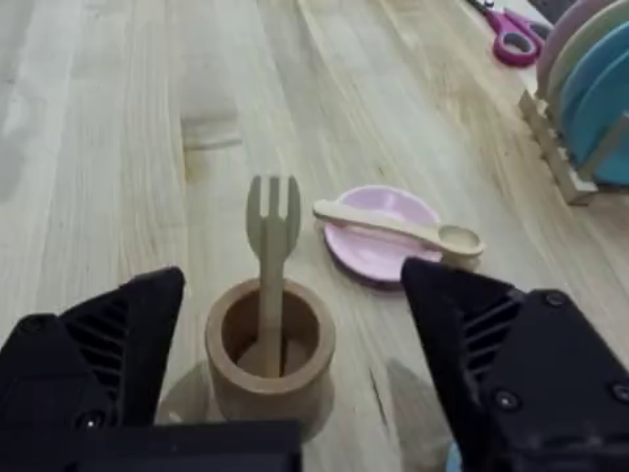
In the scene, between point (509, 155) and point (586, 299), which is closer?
point (586, 299)

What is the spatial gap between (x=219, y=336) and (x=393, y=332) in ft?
0.38

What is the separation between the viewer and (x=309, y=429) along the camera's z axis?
0.24 m

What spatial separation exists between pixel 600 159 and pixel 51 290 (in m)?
0.37

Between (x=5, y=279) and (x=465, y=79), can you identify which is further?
(x=465, y=79)

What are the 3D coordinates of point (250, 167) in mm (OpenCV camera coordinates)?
(-48, -52, 356)

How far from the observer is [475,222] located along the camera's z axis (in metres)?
0.34

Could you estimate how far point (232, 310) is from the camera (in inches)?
8.75

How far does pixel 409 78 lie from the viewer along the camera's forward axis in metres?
0.45

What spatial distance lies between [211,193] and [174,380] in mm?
137

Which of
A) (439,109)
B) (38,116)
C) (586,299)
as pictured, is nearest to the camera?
(586,299)

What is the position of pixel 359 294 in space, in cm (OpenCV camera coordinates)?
(2.7, 3.6, 29.7)

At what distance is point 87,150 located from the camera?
0.35 metres

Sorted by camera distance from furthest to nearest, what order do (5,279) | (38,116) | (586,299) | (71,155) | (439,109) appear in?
1. (439,109)
2. (38,116)
3. (71,155)
4. (586,299)
5. (5,279)

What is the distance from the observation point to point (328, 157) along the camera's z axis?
0.37 m

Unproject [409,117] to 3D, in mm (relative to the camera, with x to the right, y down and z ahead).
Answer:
(80, -101, 410)

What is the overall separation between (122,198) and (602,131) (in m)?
0.33

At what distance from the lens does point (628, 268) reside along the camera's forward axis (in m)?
0.33

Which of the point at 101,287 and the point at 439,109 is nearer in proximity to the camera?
the point at 101,287

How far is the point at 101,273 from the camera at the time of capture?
28.9cm

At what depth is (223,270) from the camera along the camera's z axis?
0.30 metres

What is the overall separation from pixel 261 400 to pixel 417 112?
299mm

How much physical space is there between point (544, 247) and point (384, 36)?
0.28 metres
